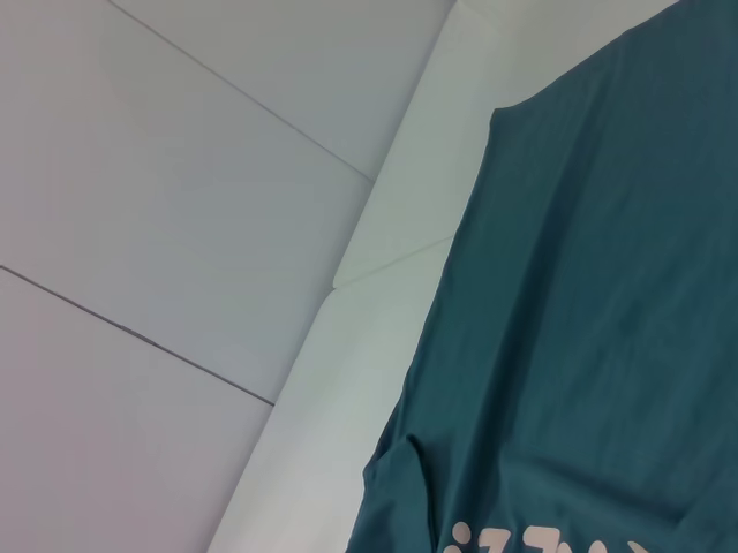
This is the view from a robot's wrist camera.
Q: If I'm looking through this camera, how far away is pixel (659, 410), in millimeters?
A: 377
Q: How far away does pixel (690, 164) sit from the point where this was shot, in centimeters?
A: 46.4
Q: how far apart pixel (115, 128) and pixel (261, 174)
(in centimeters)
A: 20.3
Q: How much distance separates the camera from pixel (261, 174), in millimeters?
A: 1020
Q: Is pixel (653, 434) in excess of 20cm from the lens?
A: yes
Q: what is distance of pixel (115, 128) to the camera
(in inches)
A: 36.6
